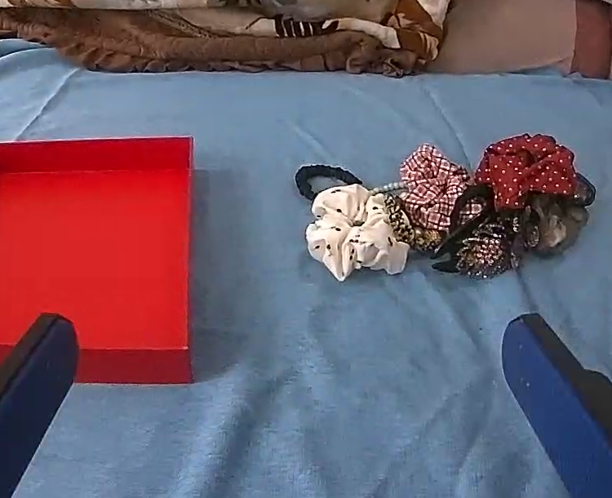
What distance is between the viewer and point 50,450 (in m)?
0.24

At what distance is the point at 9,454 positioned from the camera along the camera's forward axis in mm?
75

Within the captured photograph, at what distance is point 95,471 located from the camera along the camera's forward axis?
0.771 feet

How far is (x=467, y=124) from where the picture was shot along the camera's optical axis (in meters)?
0.56

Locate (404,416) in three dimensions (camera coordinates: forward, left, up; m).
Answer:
(0.280, -0.057, -0.099)

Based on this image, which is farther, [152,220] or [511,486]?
[152,220]

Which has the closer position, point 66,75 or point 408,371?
point 408,371

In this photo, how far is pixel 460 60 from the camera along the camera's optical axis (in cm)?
69.6

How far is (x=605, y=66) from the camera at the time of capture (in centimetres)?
72.5

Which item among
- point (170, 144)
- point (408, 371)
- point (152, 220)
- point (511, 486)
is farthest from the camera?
point (170, 144)

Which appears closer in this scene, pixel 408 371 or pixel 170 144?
pixel 408 371

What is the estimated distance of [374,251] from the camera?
1.137 ft

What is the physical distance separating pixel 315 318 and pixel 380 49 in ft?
1.52

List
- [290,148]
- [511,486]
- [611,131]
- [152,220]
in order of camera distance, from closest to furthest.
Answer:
1. [511,486]
2. [152,220]
3. [290,148]
4. [611,131]

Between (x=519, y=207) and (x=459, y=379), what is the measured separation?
0.14 metres

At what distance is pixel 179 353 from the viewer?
0.27 m

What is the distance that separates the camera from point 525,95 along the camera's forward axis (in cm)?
62.8

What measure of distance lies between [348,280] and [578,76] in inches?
24.82

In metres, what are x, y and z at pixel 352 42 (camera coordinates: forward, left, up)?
(0.642, -0.066, 0.279)

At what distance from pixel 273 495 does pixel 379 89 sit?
0.51 metres

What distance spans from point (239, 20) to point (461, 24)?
12.99 inches

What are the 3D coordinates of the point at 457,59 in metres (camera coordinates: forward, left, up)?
(0.694, -0.231, 0.280)

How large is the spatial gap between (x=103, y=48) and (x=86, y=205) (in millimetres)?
343
